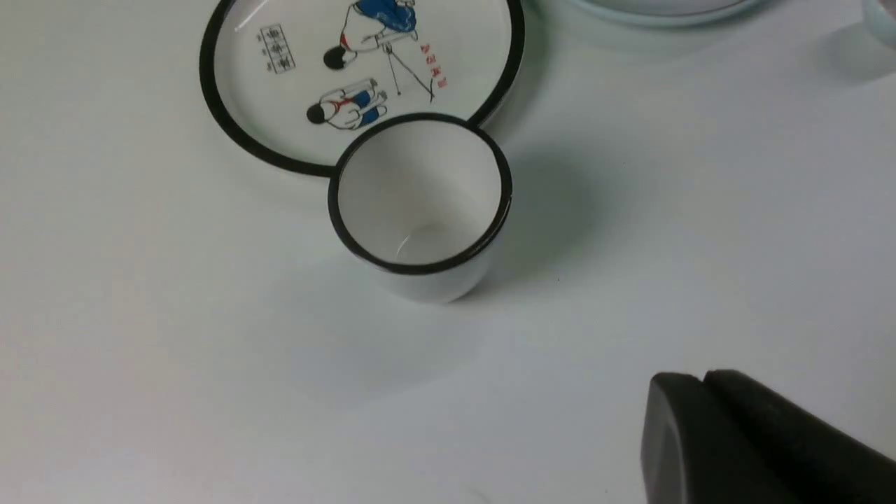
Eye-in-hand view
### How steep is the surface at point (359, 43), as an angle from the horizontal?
1°

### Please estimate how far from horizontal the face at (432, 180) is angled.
80°

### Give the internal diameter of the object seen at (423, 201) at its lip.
6.9 cm

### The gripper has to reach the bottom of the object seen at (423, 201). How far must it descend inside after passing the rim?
7.2 cm

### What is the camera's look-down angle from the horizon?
64°

